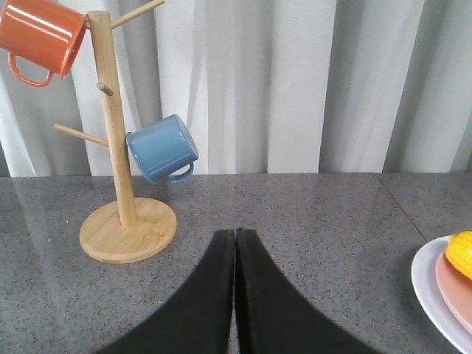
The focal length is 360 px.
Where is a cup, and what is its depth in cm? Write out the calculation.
Position in the image: (163, 147)
Edges: (137, 164), (193, 141)
Size in the image = sqrt((193 - 137)^2 + (164 - 141)^2) = 61 px
Actual size ≈ 7.5 cm
Depth = focal length * actual size / size in the image = 360 * 7.5 / 61 = 44.3 cm
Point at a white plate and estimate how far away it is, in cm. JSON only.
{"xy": [423, 276], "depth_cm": 41.6}
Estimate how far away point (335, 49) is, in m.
0.574
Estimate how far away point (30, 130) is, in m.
0.610
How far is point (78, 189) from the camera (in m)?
0.612
